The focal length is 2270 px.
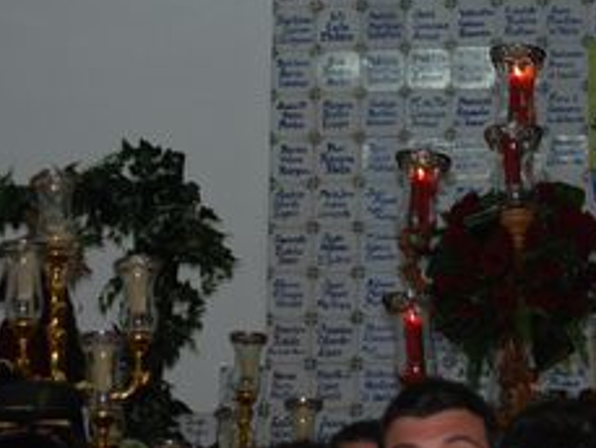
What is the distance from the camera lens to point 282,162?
12325 millimetres

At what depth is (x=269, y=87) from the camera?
12439 millimetres

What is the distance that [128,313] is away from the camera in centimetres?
729

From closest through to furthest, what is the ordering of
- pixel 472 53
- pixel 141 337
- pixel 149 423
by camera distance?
pixel 141 337 → pixel 149 423 → pixel 472 53

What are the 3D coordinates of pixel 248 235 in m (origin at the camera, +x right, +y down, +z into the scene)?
(-0.27, 0.06, 12.29)

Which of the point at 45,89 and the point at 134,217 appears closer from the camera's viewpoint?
the point at 134,217

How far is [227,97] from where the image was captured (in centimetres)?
1245

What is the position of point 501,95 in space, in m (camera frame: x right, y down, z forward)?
(1.09, -0.69, 12.20)

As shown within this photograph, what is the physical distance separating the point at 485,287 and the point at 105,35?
5.15m

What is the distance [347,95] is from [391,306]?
179 inches

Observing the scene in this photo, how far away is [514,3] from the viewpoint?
12.3 m

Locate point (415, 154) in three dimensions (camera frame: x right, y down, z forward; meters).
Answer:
(0.40, -0.24, 7.75)

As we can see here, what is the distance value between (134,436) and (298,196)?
3254 mm

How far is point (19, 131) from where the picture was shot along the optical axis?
41.4 feet

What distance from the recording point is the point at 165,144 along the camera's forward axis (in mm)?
12432

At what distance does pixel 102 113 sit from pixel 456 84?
1.97m

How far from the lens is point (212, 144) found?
488 inches

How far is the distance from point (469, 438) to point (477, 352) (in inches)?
160

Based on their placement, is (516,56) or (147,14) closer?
(516,56)

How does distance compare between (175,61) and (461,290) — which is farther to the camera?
(175,61)

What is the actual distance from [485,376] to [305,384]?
239 centimetres

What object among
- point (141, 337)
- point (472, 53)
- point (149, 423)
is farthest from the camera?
point (472, 53)

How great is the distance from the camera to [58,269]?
760 centimetres
